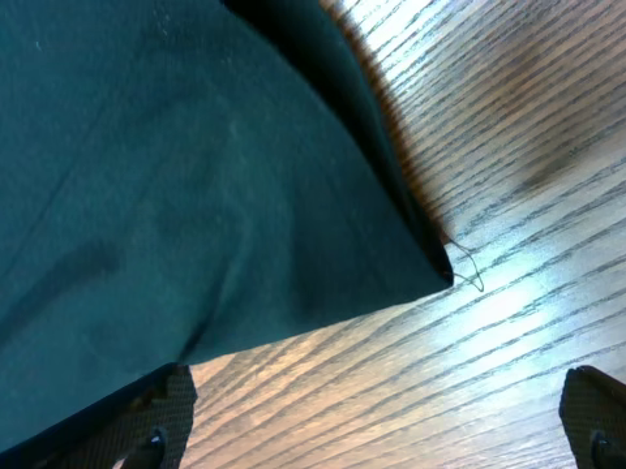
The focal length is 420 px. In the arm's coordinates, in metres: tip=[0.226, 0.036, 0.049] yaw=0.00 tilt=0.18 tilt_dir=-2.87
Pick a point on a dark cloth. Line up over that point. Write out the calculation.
Dark cloth: at (196, 222)
Spot straight below the gripper: (406, 259)
Gap right in the image ≈ -0.077 m
Gap up in the image ≈ 0.008 m
Image right, in the arm's axes = (cos(yaw), sin(yaw)) = (cos(0.00), sin(0.00)) = (1.000, 0.000)
Image up, in the arm's axes = (-sin(yaw), cos(yaw)) = (0.000, 1.000)
Move = gap right * image right + gap up * image up = -0.077 * (1.000, 0.000) + 0.008 * (0.000, 1.000) = (-0.077, 0.008) m
Goal = tip + move = (0.226, 0.036) + (-0.077, 0.008) = (0.149, 0.044) m
Distance to move = sqrt((-0.077)^2 + 0.008^2) = 0.077 m
Lined up before the move (within 0.02 m)? 0.077 >= 0.02, so no
